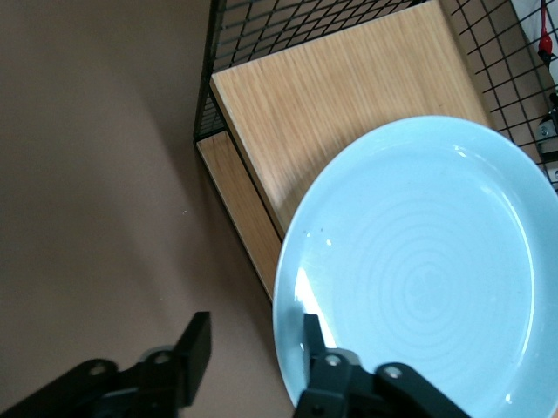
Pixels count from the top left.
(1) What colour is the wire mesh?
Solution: The wire mesh is black.
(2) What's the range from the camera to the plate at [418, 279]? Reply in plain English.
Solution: In camera coordinates, the plate at [418, 279] has a depth of 18.0 centimetres.
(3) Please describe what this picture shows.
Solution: A robot gripper's black jaws are positioned near a light blue plate, with wood-grained boards and black wire mesh beside a plain brownish surface.
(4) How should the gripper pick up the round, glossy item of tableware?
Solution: It should grasp the rim gently and keep the item level.
